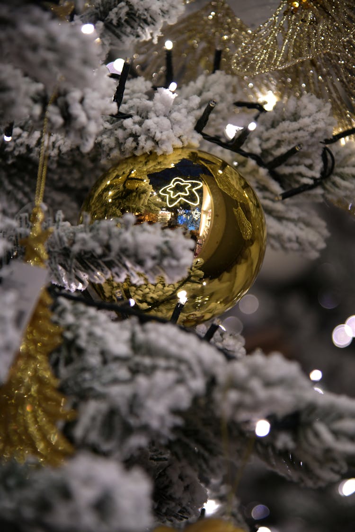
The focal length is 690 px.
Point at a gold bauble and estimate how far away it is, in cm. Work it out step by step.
Position in the image: (199, 215)
Edges: (137, 157), (236, 301)
Span in the image = sqrt((236 - 137)^2 + (301 - 157)^2) = 175 px
Real span ≈ 9.4 cm
Depth = focal length * real span / span in the image = 690 * 9.4 / 175 = 37.1 cm
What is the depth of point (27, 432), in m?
0.30
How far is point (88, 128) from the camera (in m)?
0.28
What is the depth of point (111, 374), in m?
0.27
